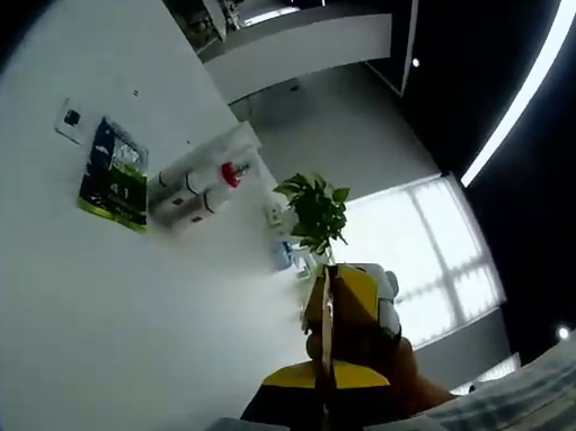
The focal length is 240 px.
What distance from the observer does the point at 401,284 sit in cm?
211.7

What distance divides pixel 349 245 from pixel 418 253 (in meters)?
0.741

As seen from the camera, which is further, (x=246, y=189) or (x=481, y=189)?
(x=481, y=189)

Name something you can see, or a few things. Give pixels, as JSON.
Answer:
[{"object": "plaid sleeve", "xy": [560, 412]}]

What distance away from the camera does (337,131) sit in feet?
9.281

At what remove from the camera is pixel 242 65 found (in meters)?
2.219

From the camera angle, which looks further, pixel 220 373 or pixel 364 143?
pixel 364 143

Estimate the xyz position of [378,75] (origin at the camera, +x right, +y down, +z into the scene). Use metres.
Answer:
(1.287, -2.263, 3.095)

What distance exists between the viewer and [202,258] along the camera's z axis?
417 mm

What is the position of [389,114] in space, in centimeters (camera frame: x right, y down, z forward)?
(128.4, -141.2, 278.9)

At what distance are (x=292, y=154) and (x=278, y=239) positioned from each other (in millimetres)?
2016

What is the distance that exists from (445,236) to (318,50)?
2519 millimetres

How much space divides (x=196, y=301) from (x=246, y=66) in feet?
8.647

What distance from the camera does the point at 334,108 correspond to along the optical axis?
116.92 inches

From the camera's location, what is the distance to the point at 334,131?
2.837 meters

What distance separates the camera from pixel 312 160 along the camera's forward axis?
275.0 centimetres

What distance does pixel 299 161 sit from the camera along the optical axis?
2.782 m

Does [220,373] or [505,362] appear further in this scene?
[505,362]
